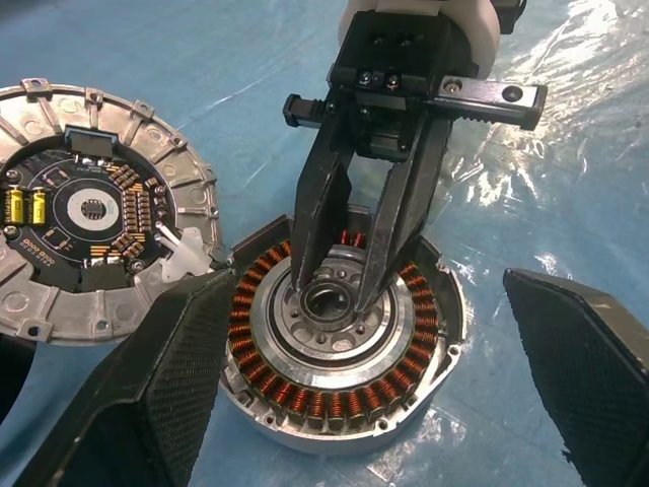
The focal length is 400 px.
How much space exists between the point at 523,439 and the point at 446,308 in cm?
5.7

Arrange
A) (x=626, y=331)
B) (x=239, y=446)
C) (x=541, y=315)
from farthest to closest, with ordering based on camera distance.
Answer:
(x=239, y=446), (x=541, y=315), (x=626, y=331)

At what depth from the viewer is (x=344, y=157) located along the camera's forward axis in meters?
0.158

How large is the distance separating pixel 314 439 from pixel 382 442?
28 millimetres

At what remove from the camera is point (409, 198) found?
0.453 ft

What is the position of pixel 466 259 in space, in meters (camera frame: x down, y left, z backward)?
(0.007, -0.067, -0.189)

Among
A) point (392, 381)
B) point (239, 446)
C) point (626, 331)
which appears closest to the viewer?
point (626, 331)

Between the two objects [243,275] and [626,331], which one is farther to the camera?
[243,275]

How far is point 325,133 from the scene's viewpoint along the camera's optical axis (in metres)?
0.155

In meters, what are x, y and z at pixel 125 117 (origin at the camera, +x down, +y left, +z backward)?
(-0.047, 0.073, -0.142)

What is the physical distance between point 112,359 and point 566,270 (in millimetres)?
190

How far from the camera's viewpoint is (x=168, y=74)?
0.955 feet

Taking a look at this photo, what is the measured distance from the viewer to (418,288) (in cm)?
14.5

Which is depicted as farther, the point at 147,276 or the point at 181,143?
the point at 181,143

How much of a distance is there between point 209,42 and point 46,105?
0.227 meters

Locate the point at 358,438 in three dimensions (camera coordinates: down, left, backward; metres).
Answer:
(0.058, -0.010, -0.118)

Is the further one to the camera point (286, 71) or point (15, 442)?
point (286, 71)

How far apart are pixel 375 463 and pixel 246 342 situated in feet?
0.210

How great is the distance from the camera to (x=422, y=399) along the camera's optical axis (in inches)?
4.81

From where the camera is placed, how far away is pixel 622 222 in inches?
7.77

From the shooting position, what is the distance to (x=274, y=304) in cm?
14.4

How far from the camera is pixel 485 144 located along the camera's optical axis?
235mm

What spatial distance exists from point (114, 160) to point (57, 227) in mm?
31
